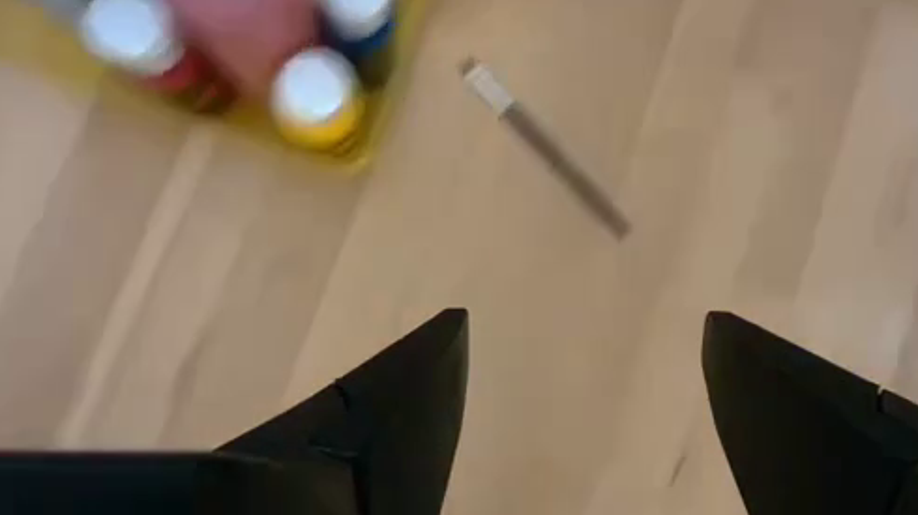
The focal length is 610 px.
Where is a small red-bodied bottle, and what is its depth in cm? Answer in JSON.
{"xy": [130, 30], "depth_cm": 22.1}
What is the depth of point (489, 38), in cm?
35.7
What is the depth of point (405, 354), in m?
0.085
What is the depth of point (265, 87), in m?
0.264
